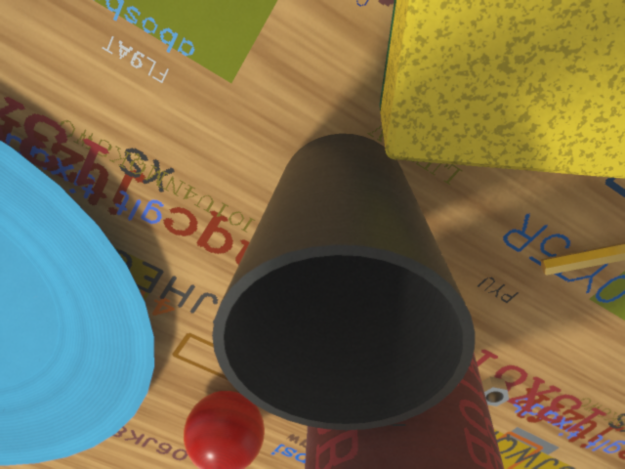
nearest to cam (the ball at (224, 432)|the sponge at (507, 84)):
the sponge
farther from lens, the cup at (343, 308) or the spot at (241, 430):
the spot at (241, 430)
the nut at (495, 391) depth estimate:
11 inches
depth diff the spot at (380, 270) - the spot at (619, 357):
-2 inches
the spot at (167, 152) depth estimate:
8 inches
